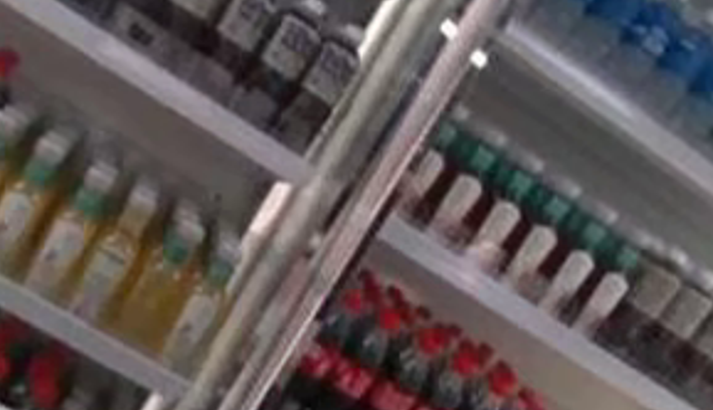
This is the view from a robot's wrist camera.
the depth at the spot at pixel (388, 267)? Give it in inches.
approximately 59.5 in

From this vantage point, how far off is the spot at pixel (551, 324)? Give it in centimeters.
approximately 126.0 cm

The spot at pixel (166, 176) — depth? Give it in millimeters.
approximately 1336 mm

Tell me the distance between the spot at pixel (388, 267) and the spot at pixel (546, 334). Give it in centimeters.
approximately 33.9 cm

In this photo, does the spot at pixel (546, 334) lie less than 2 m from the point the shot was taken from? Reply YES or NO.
YES

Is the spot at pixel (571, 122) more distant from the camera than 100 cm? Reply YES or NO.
YES

